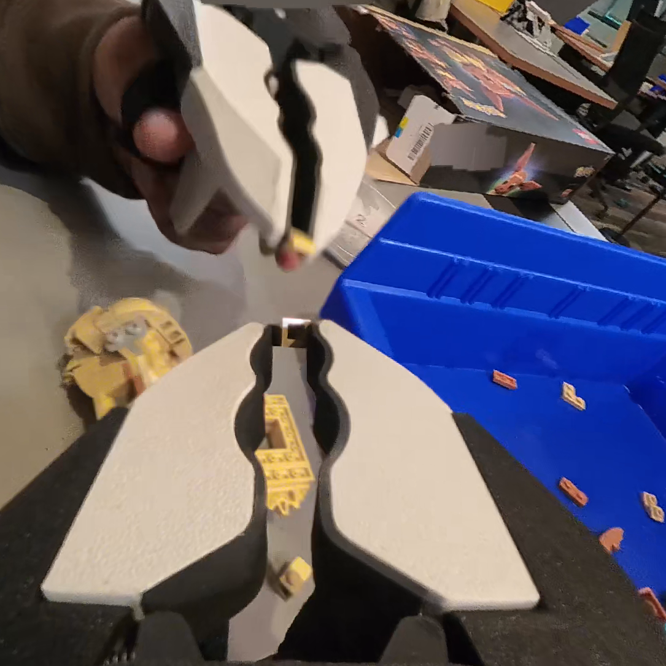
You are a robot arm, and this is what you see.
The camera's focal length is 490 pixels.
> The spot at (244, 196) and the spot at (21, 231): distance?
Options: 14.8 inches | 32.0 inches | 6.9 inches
6.9 inches
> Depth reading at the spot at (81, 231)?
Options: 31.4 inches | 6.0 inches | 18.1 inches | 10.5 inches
10.5 inches
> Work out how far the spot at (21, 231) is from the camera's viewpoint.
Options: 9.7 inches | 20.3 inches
9.7 inches
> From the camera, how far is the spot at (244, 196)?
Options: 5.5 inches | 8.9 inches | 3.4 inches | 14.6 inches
5.5 inches
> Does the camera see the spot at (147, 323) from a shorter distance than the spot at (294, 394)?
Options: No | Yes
Yes
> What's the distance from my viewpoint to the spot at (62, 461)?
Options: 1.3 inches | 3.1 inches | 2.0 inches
3.1 inches
